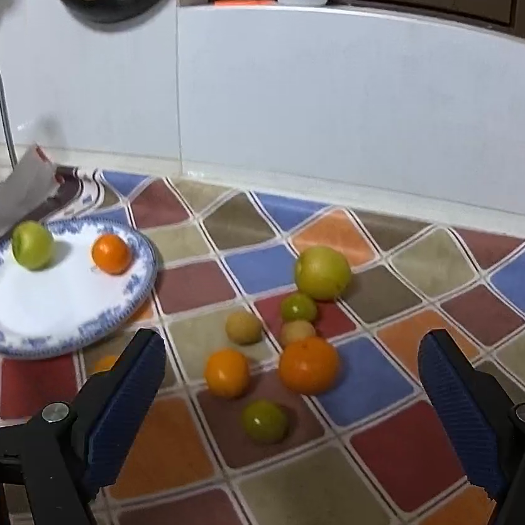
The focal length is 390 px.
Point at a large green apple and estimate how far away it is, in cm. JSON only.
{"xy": [322, 274], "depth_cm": 32.3}
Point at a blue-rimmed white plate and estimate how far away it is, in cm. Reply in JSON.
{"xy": [35, 327], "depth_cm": 27.8}
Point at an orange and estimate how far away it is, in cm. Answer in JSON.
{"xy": [110, 253], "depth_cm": 33.7}
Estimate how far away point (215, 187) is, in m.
0.439
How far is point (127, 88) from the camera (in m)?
0.432
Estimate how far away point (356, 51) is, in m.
0.353
